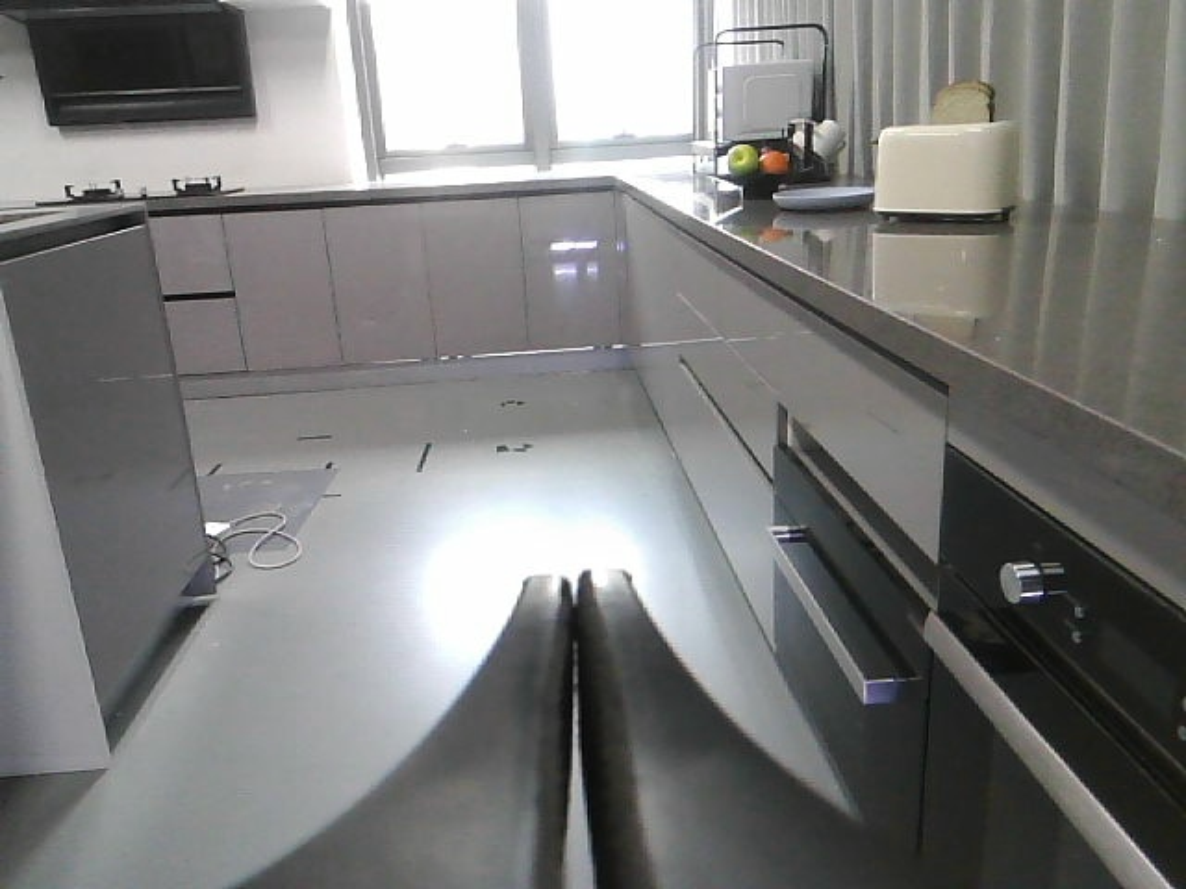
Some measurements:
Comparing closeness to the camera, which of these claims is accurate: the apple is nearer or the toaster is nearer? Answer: The toaster is nearer
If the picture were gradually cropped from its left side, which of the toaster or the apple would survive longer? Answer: The toaster
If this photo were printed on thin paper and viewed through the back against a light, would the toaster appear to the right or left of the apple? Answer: Left
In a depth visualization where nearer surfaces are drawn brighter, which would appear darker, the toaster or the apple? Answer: The apple
